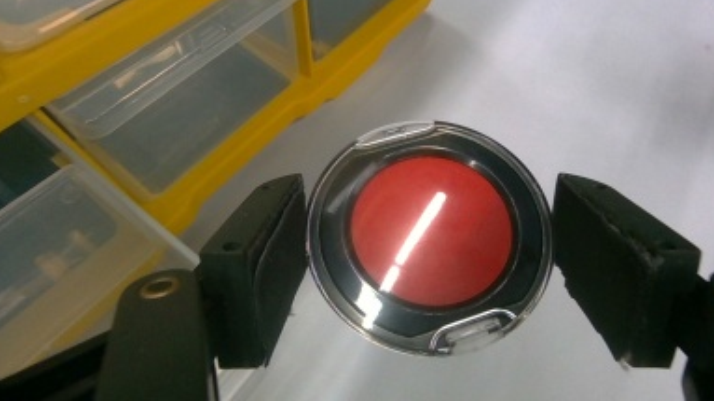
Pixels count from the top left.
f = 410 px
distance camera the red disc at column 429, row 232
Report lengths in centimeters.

8.7 cm

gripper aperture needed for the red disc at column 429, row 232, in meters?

0.034 m

